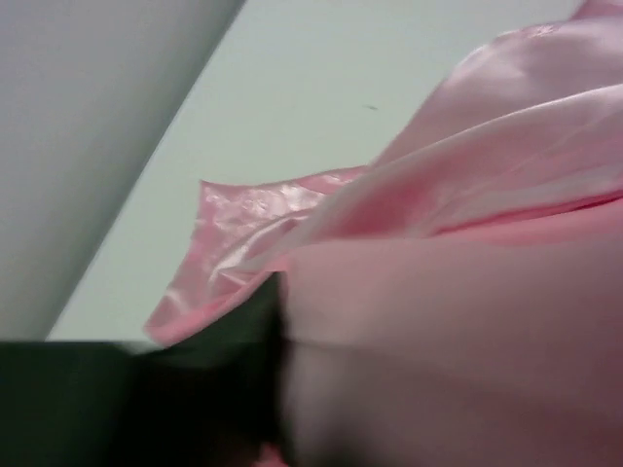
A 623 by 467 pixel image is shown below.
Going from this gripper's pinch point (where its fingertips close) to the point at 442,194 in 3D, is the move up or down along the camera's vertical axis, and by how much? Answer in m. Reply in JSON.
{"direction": "up", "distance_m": 0.042}

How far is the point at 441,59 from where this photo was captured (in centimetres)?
26.9

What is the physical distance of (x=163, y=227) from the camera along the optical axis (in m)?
0.35

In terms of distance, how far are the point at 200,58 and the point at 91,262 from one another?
0.25 meters

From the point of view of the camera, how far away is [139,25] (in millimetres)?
384

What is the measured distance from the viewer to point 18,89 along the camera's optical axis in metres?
0.33

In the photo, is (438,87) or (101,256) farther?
(101,256)

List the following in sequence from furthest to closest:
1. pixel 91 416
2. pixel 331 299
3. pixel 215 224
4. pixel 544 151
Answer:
pixel 215 224 → pixel 544 151 → pixel 331 299 → pixel 91 416

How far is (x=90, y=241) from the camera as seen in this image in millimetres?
403

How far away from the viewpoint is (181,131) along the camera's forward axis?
15.45 inches

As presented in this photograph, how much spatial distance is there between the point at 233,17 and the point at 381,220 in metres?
0.34

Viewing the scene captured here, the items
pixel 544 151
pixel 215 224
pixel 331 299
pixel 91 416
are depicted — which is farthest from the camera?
pixel 215 224

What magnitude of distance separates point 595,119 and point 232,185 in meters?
0.25

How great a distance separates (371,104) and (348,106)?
0.061 ft

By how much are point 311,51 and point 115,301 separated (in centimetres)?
28.7

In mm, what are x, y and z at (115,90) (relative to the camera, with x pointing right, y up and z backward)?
(-204, 152, -387)

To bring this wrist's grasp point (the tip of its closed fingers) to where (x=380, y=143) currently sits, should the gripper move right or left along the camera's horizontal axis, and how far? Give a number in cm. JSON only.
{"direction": "right", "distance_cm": 5.3}

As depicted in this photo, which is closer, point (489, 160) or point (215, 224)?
point (489, 160)

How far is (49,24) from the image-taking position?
1.089 feet

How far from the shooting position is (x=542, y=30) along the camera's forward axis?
23.6cm

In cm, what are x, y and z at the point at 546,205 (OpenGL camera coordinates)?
(12.3, 1.8, -20.0)

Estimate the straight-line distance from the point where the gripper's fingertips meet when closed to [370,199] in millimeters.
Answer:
96

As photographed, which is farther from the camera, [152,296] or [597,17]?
[152,296]

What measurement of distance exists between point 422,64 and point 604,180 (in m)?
0.14

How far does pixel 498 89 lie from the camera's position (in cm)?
23.5

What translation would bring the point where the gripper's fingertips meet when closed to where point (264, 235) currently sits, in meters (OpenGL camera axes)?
(-0.031, 0.019, -0.132)

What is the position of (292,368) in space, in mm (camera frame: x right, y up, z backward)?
(-5, -29, -84)
